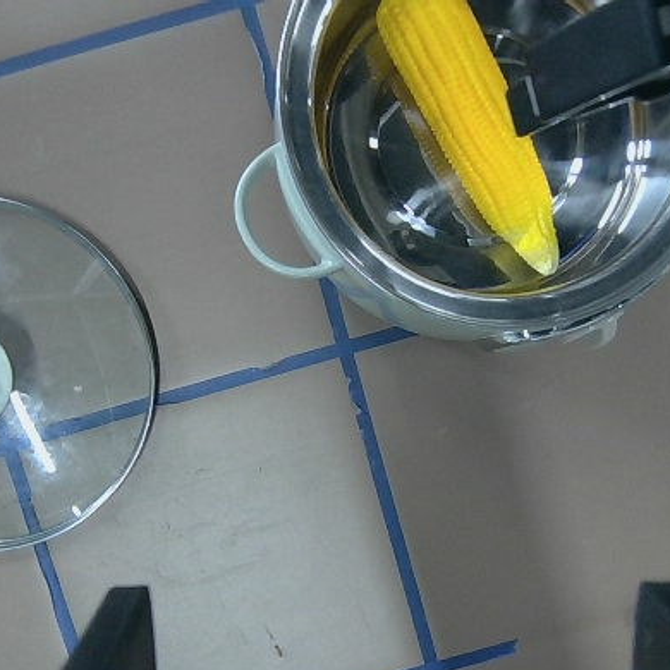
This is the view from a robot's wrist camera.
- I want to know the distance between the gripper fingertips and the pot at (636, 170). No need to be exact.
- 15 in
